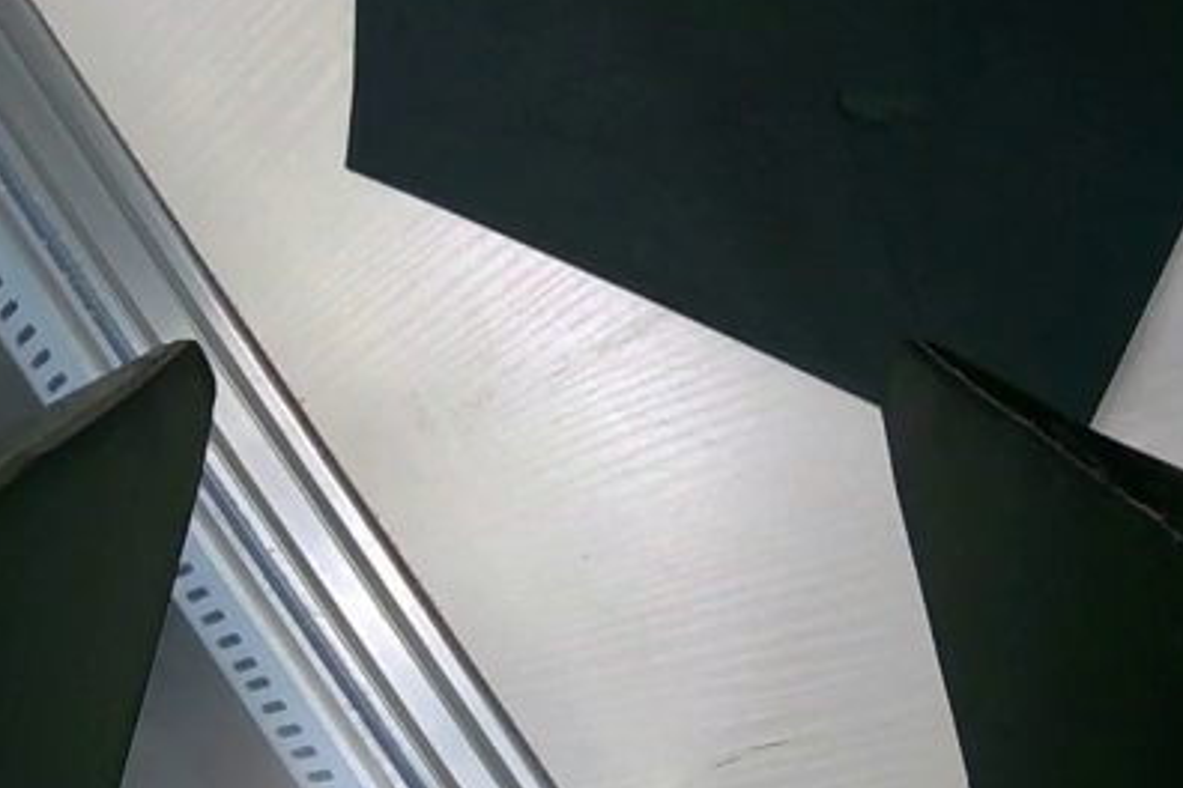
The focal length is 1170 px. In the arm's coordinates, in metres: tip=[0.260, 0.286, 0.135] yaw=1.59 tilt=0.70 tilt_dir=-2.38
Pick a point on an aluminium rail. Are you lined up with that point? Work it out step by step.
Aluminium rail: at (40, 102)
Where the gripper would land, going straight down: (835, 127)
Offset right in the picture ≈ -0.274 m
Offset up in the picture ≈ -0.034 m, after correcting for the viewing angle (in raw pixels, the point is above the landing spot)
Picture right, in the arm's axes = (cos(yaw), sin(yaw)) = (cos(1.59), sin(1.59)) = (-0.019, 1.000)
Picture up, in the arm's axes = (-sin(yaw), cos(yaw)) = (-1.000, -0.019)
Move = offset right × picture right + offset up × picture up = -0.274 × (-0.019, 1.000) + (-0.034) × (-1.000, -0.019) = (0.039, -0.273) m
New position = tip + move = (0.260, 0.286) + (0.039, -0.273) = (0.299, 0.013) m
Distance to move = √(0.039² + (-0.273)²) = 0.276 m
Lined up (within 0.02 m)? 0.276 ≥ 0.02, so no
